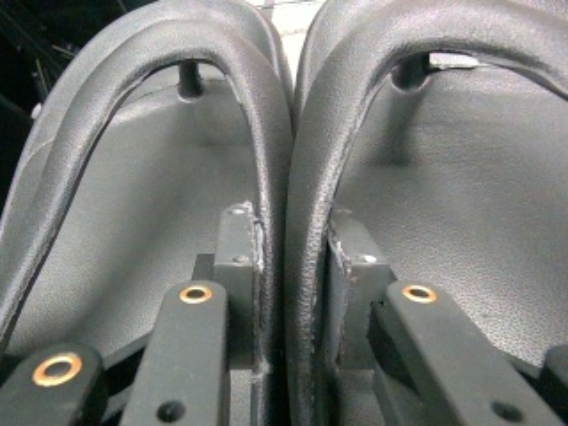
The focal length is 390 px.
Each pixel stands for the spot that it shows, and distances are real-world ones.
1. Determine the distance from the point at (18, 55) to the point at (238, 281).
The direct distance between the point at (18, 55) and the point at (238, 281) works out to 1296 millimetres.
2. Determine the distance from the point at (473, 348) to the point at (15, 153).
The direct distance between the point at (473, 348) and the point at (15, 153) works out to 1351 millimetres.
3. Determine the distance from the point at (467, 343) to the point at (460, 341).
The direct distance between the point at (467, 343) and the point at (460, 341) works out to 1 millimetre.
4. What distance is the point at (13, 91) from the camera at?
The camera sees the point at (13, 91) at a depth of 1042 millimetres.
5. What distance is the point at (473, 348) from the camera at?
Looking through the camera, the point at (473, 348) is about 62 millimetres away.
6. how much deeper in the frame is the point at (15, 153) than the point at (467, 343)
The distance from the camera to the point at (15, 153) exceeds that to the point at (467, 343) by 1034 millimetres.
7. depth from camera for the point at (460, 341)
From the viewpoint of this photo, the point at (460, 341) is 63 millimetres away.
